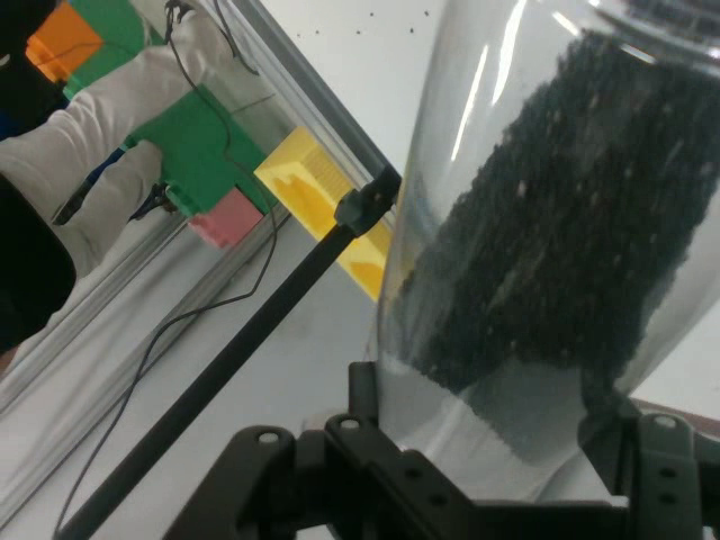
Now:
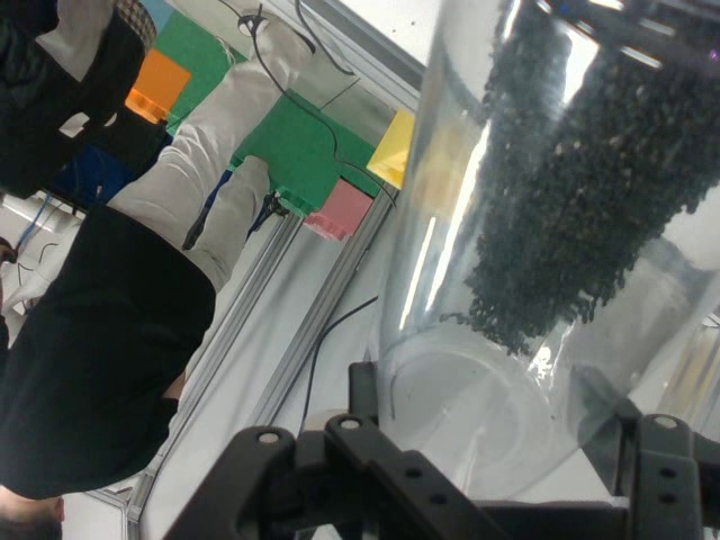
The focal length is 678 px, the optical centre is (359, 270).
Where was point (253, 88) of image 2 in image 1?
[165, 74]
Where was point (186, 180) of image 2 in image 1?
[71, 150]
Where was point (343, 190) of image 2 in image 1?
[235, 199]
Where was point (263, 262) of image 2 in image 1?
[136, 254]
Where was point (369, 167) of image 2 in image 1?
[259, 174]
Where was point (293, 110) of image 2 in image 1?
[201, 107]
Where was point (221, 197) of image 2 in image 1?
[106, 177]
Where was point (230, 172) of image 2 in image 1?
[121, 152]
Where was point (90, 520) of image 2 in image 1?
out of view
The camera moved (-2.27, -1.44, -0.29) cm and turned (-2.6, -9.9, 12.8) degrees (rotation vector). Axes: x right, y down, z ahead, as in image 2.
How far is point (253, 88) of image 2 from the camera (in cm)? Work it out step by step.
Match in image 1: (165, 74)
Lens distortion: small
With the camera's turn undone = (165, 74) rotated by (2.6, 9.9, -12.8) degrees = (244, 83)
Disparity in x = 244 − 253 = -9 px, too small to triangulate
Estimated depth ≈ 184.2 cm
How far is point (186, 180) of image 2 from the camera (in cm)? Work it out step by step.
Match in image 1: (71, 150)
Lens distortion: small
With the camera's turn undone = (71, 150) rotated by (2.6, 9.9, -12.8) degrees = (177, 177)
Disparity in x = 177 − 186 = -9 px, too small to triangulate
Estimated depth ≈ 170.9 cm
